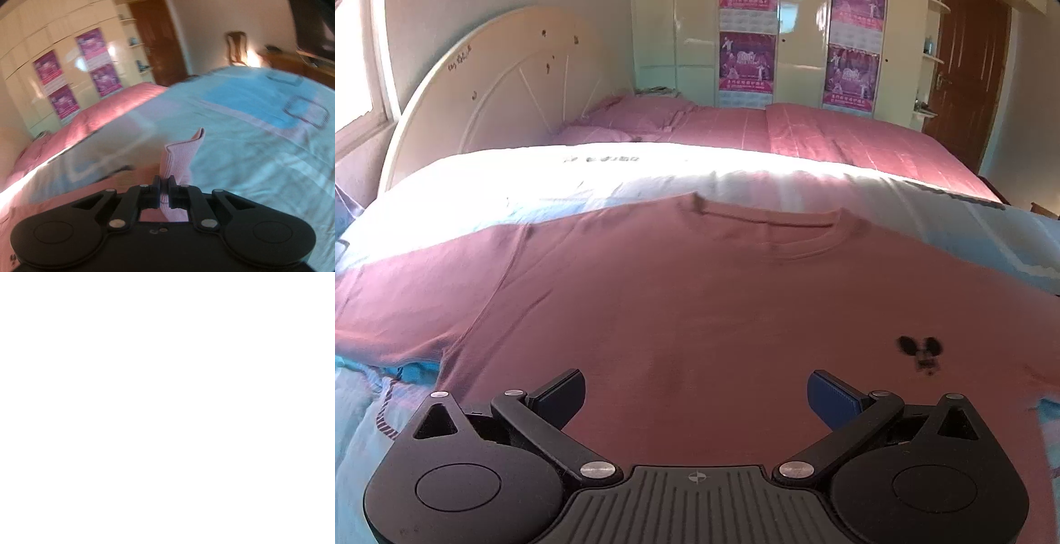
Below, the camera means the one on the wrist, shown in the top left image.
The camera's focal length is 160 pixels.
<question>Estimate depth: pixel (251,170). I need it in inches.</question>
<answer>~6.2 inches</answer>
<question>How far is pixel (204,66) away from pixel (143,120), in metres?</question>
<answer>~2.967 metres</answer>
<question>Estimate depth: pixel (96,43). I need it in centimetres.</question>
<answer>~185.0 centimetres</answer>
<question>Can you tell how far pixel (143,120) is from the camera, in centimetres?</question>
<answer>~37.4 centimetres</answer>
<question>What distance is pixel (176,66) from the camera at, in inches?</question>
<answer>~121.9 inches</answer>
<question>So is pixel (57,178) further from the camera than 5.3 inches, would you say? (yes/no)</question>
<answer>yes</answer>
